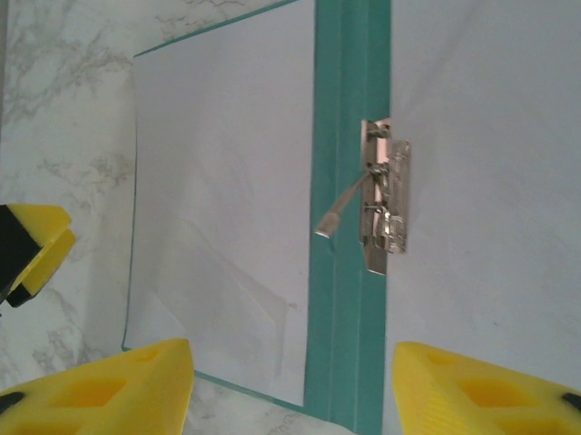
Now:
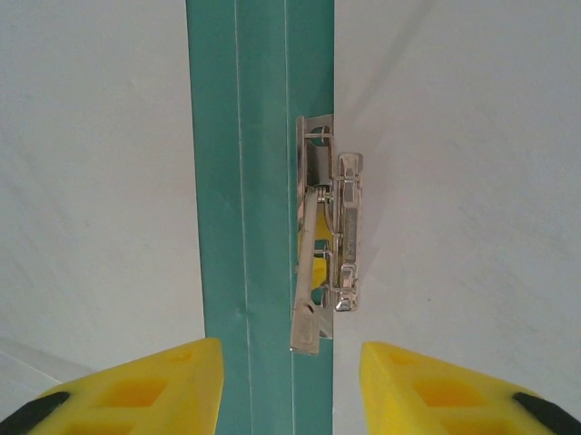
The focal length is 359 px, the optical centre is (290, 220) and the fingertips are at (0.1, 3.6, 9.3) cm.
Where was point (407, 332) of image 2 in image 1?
[448, 278]
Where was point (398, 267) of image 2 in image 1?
[438, 223]
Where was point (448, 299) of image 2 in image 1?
[487, 254]
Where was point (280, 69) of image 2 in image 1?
[360, 94]
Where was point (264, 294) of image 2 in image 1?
[344, 239]
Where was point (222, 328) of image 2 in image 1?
[318, 260]
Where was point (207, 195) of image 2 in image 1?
[317, 174]
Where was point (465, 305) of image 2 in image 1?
[504, 262]
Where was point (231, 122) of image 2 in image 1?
[333, 129]
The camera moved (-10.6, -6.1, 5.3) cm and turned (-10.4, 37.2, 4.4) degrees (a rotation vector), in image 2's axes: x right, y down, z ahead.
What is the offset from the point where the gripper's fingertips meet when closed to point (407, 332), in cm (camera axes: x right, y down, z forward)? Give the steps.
In image 1: (448, 278)
Lens distortion: small
Corrected for the turn = (448, 278) rotated by (10.4, -37.2, -4.4) degrees = (205, 206)
Disparity in x = 205 − 407 = -202 px
Pixels from centre = 205 − 290 = -85 px
Depth = (focal length × move right − pixels from centre × move ahead) / disparity = (359 × (-10.6) − (-85) × 5.3) / (-202) = (-3805.4 − (-450.5)) / (-202) = -3354.9 / (-202) = 16.6 cm
Right of the camera = (x − centre x) × depth / focal length = (407 − 290) × 16.6 / 359 = 5.4 cm
Down from the camera = (y − centre y) × depth / focal length = (332 − 220) × 16.6 / 359 = 5.2 cm
Offset = (right, down, depth) − fingertips = (5.4, 5.2, 16.6) − (0.1, 3.6, 9.3) = (5.3, 1.6, 7.3) cm
Between the fingers? no
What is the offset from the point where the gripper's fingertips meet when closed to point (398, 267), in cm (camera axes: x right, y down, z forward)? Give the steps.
In image 1: (438, 223)
Lens distortion: small
Corrected for the turn = (438, 223) rotated by (10.4, -37.2, -4.4) degrees = (192, 154)
Disparity in x = 192 − 398 = -206 px
Pixels from centre = 192 − 290 = -98 px
Depth = (focal length × move right − pixels from centre × move ahead) / disparity = (359 × (-10.6) − (-98) × 5.3) / (-206) = (-3805.4 − (-519.4)) / (-206) = -3286 / (-206) = 16.0 cm
Right of the camera = (x − centre x) × depth / focal length = (398 − 290) × 16.0 / 359 = 4.8 cm
Down from the camera = (y − centre y) × depth / focal length = (267 − 220) × 16.0 / 359 = 2.1 cm
Offset = (right, down, depth) − fingertips = (4.8, 2.1, 16.0) − (0.1, 3.6, 9.3) = (4.7, -1.5, 6.7) cm
Between the fingers? no
